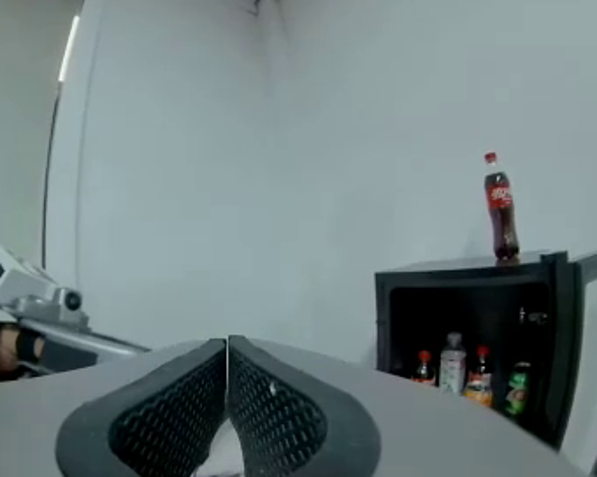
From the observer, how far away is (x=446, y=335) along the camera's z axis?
2.292ft

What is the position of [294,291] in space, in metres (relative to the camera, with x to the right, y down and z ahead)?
(-0.016, 0.252, 1.268)

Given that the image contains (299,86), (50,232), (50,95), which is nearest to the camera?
(50,232)

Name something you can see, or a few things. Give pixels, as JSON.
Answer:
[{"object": "bottle", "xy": [499, 209]}]

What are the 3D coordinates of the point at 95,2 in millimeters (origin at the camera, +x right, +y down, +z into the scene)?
(-801, -1032, 651)

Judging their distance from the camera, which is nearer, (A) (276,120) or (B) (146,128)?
(B) (146,128)

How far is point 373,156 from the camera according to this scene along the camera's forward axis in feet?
3.38

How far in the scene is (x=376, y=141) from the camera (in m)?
1.02

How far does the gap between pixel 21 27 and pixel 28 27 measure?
3.4cm

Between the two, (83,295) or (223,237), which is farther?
(223,237)

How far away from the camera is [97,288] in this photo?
678 mm

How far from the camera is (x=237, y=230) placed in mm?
1086

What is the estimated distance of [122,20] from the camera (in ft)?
2.47

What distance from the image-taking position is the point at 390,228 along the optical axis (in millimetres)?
998

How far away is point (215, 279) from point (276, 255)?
33.4 cm

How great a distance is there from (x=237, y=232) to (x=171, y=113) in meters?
0.57

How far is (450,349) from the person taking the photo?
67.9 centimetres

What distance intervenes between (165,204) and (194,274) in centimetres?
28.4
